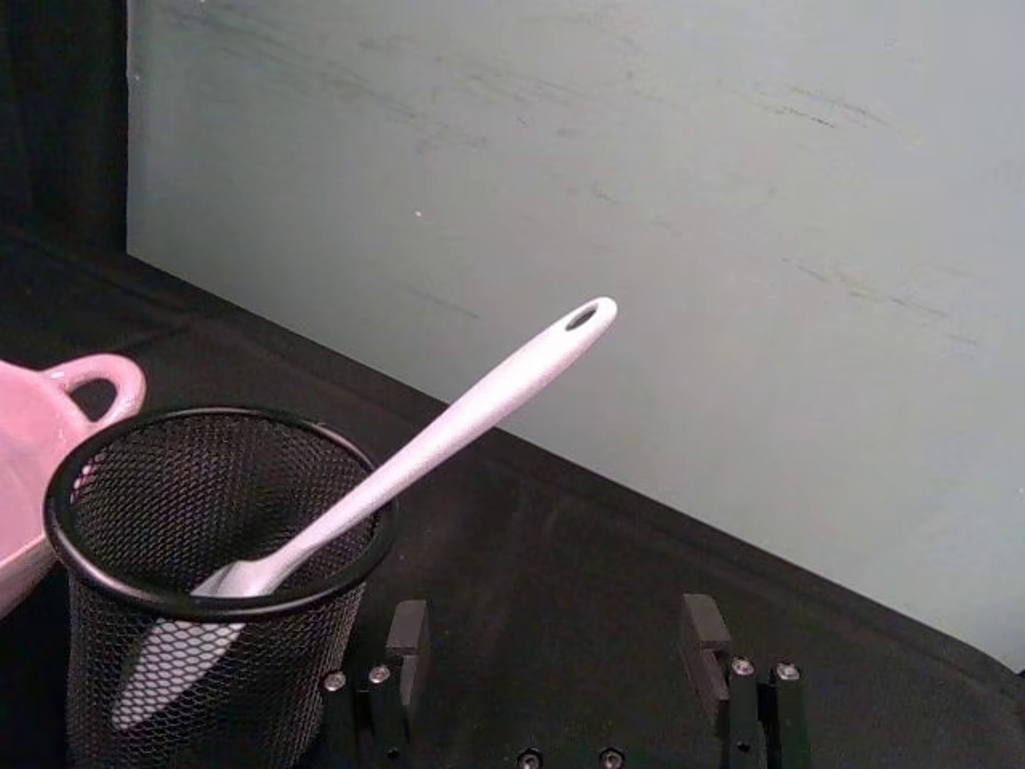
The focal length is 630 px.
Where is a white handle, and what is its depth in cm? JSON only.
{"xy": [550, 353], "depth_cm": 17.8}
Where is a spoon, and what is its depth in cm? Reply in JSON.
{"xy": [154, 681], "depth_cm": 15.5}
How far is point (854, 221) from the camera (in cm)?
60.0
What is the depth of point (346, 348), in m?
0.834
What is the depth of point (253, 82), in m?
0.743
